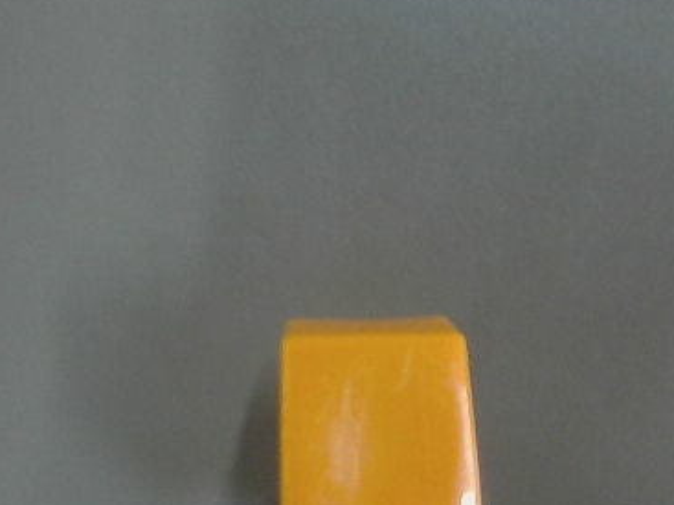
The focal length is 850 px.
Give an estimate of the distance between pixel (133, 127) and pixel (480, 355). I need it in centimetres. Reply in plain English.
The real-world distance between pixel (133, 127) and pixel (480, 355) is approximately 9.2 cm.
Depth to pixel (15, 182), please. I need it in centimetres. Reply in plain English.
Seen from the camera, pixel (15, 182) lies at a depth of 18.7 cm.
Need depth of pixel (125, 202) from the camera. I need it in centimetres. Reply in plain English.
Pixel (125, 202) appears at a camera distance of 18.7 cm.
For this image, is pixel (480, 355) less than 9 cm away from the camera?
no
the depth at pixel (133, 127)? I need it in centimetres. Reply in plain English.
The camera's distance to pixel (133, 127) comes out to 18.7 cm.
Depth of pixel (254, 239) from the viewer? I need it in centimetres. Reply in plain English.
Pixel (254, 239) appears at a camera distance of 18.8 cm.
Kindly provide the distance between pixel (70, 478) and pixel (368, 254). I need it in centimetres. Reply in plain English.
The real-world distance between pixel (70, 478) and pixel (368, 254) is approximately 8.3 cm.
